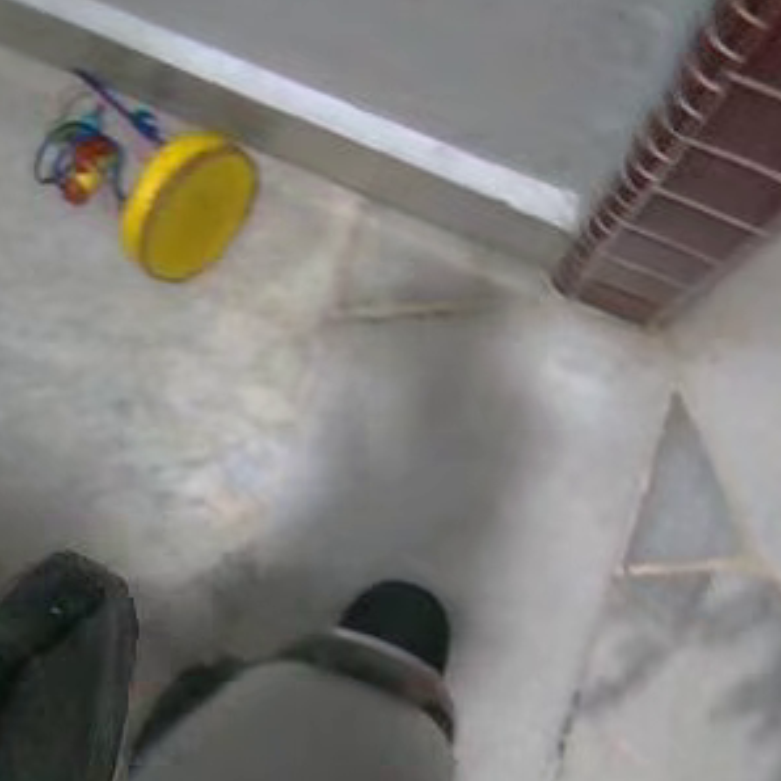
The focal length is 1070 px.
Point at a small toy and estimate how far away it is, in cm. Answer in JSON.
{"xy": [184, 208], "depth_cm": 57.2}
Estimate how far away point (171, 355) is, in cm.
63.2
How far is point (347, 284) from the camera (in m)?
0.63
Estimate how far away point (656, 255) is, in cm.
48.8
